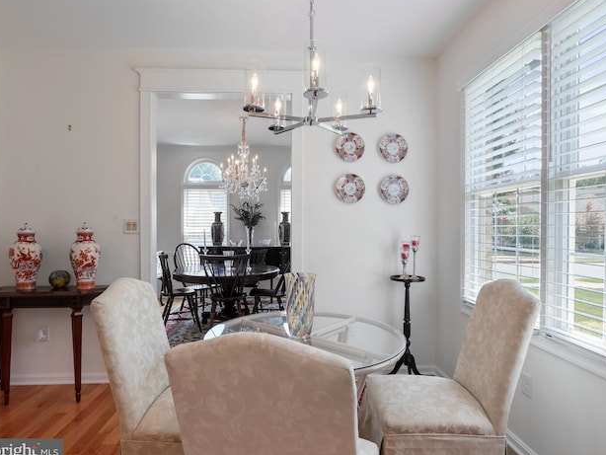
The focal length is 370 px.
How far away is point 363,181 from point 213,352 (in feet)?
7.84

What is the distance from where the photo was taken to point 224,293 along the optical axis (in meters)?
4.21

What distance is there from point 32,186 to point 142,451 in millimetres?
2479

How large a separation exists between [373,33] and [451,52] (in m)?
0.66

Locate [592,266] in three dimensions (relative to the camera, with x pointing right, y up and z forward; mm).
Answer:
(1230, -168, 1569)

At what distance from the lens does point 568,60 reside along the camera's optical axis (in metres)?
1.71

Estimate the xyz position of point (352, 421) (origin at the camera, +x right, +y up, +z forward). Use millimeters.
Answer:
(123, -482, 915)

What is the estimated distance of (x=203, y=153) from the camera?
704 centimetres

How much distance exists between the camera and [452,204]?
9.40ft

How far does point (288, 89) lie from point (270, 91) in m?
0.15

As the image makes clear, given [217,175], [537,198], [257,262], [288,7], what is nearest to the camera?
[537,198]

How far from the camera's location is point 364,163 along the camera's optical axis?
121 inches

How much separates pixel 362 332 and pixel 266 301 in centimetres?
403

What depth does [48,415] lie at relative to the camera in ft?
8.00

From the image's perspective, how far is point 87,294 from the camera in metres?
2.67

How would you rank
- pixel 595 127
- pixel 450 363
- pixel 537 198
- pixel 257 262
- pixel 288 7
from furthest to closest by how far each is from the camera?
pixel 257 262, pixel 450 363, pixel 288 7, pixel 537 198, pixel 595 127

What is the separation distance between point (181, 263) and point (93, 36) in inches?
146

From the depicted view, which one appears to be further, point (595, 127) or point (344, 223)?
point (344, 223)

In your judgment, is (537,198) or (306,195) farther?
(306,195)

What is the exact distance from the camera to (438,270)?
10.2 ft

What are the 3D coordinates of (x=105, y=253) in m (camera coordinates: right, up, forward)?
(-1.60, -0.21, 2.97)

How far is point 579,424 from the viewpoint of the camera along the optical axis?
5.29 feet

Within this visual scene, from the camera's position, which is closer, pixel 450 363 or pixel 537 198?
pixel 537 198
